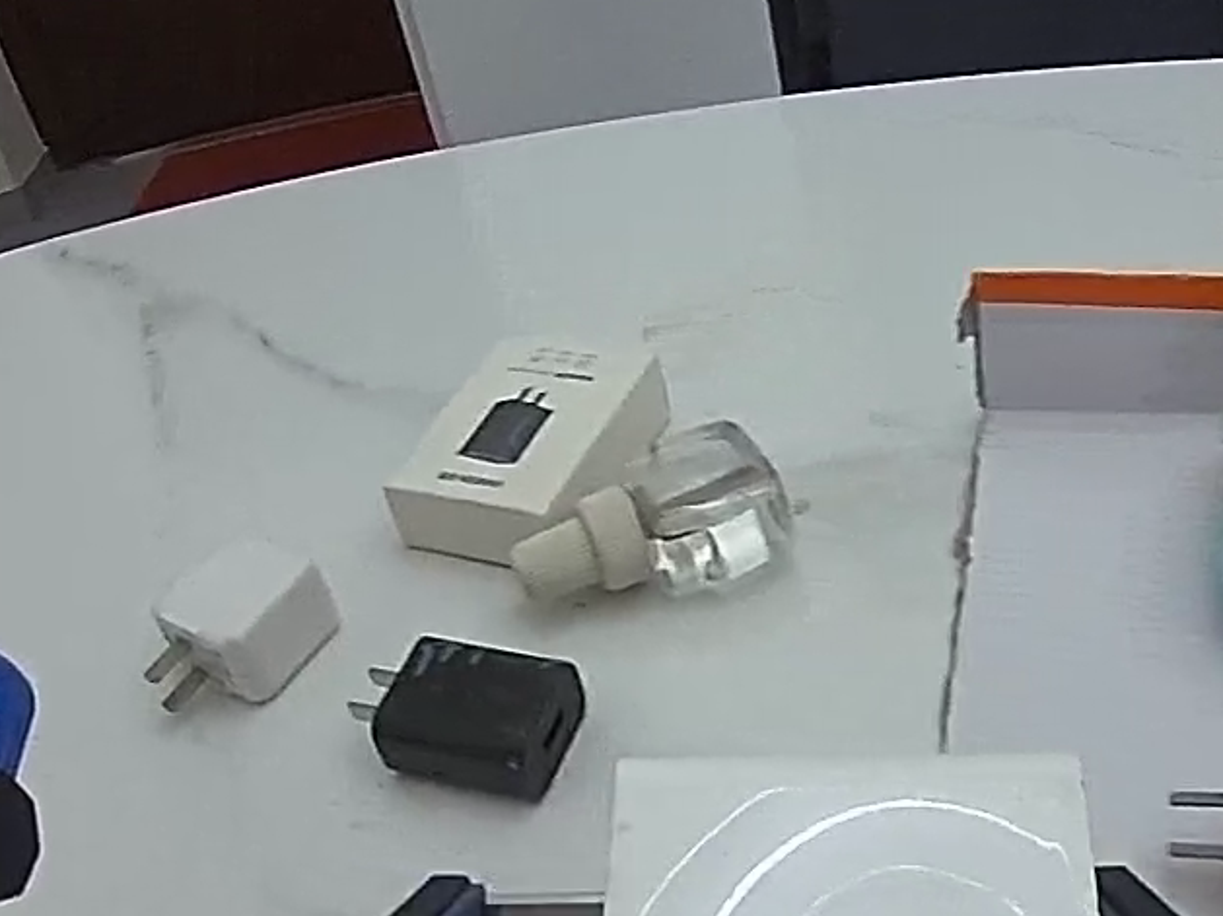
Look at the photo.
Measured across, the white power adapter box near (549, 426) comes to 3 inches.
